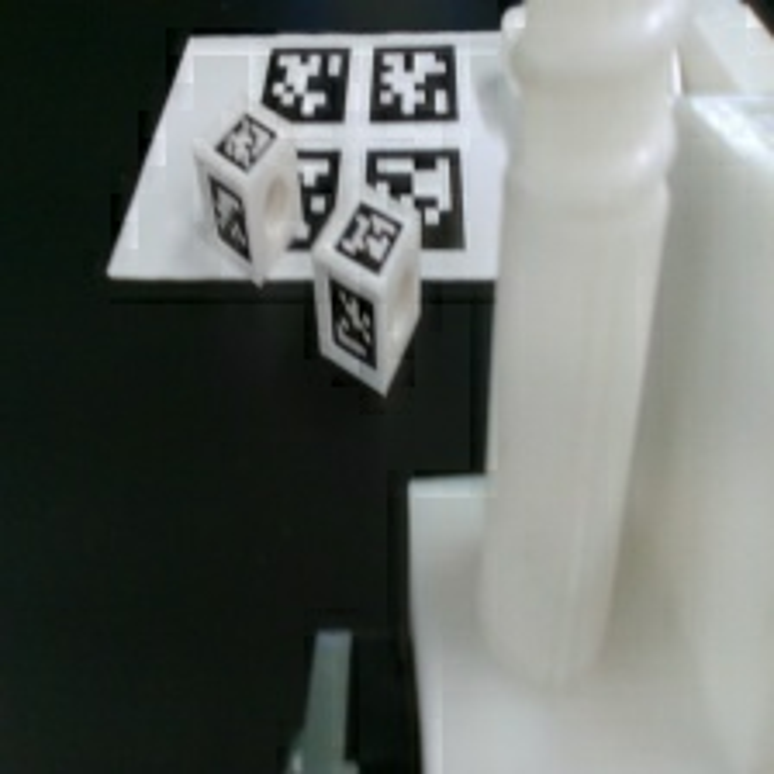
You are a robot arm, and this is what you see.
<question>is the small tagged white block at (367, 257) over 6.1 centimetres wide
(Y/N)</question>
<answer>N</answer>
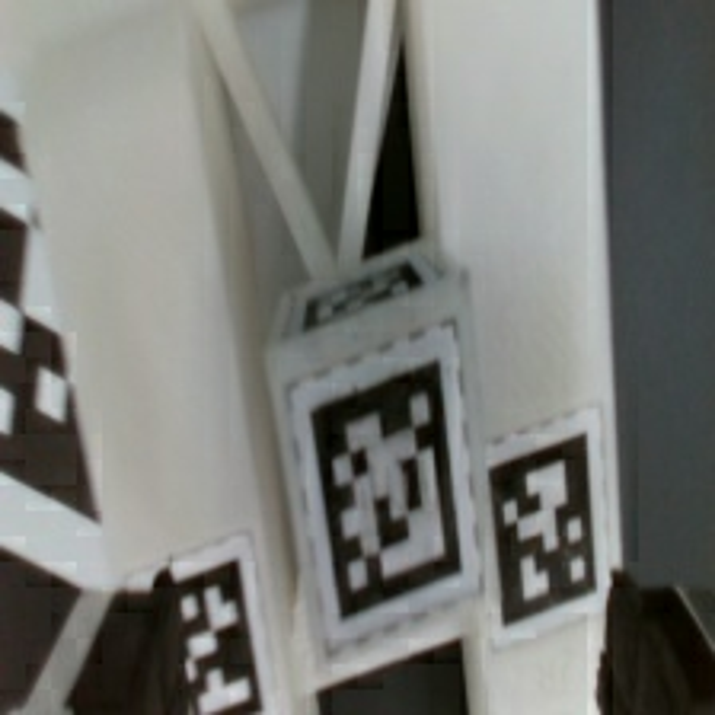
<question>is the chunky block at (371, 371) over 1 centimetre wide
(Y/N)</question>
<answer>Y</answer>
